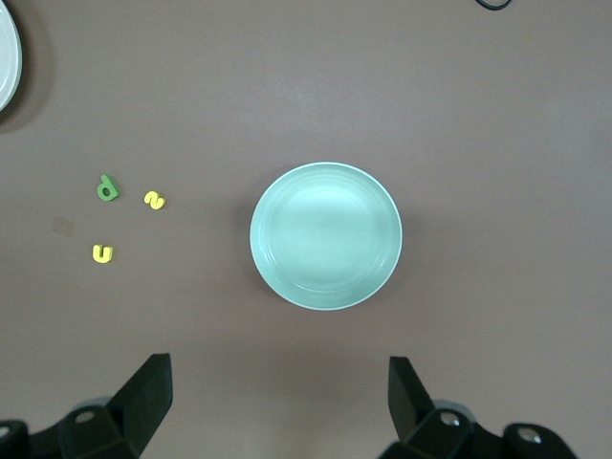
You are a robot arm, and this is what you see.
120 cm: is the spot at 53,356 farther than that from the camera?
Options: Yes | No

No

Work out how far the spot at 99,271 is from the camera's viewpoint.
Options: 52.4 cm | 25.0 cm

52.4 cm

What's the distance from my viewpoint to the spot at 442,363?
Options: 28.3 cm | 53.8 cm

53.8 cm

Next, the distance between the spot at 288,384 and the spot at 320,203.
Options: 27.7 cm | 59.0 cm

27.7 cm

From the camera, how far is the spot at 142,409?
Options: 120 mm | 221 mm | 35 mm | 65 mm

120 mm

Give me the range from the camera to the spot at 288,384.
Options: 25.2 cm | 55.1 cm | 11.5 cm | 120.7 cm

55.1 cm

